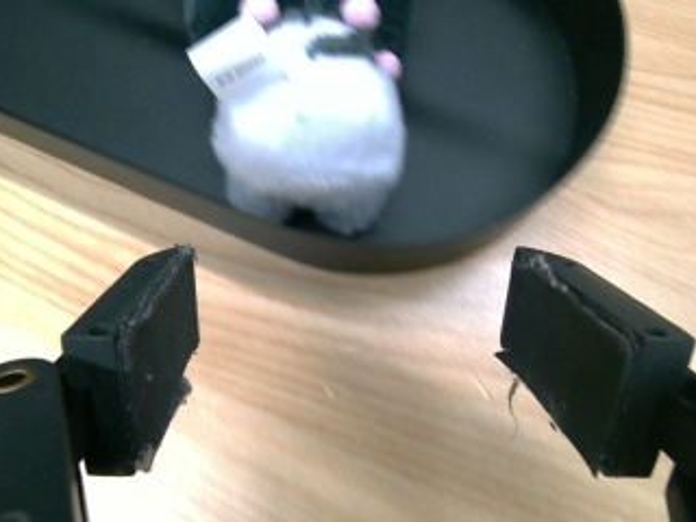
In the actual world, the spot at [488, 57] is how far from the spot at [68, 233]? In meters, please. I get 0.165 meters.
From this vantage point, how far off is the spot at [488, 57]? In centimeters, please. Looks like 18.1 centimeters.
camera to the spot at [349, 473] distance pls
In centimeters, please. Roughly 13.7 centimeters from the viewpoint.
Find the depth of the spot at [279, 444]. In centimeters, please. Around 13.8 centimeters.
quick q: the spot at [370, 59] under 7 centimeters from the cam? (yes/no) No.
